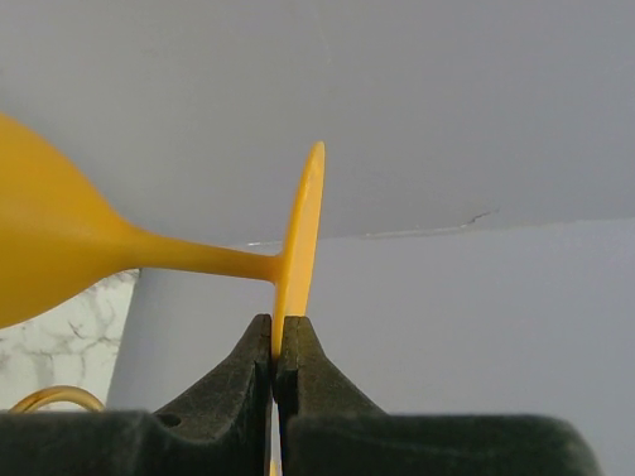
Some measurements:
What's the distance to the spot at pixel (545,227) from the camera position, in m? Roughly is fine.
0.53 metres
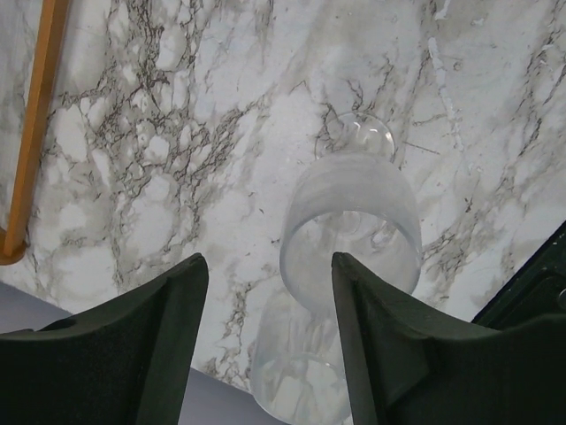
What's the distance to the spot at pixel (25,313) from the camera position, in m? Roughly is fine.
0.49 metres
